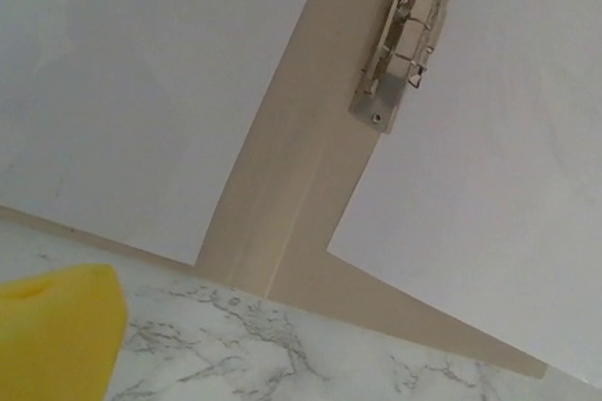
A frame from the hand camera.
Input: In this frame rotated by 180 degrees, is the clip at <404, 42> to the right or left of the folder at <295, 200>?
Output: Left
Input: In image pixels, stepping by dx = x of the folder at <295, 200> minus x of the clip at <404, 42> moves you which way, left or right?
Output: Left
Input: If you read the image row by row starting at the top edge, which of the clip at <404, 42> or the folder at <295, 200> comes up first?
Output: The clip
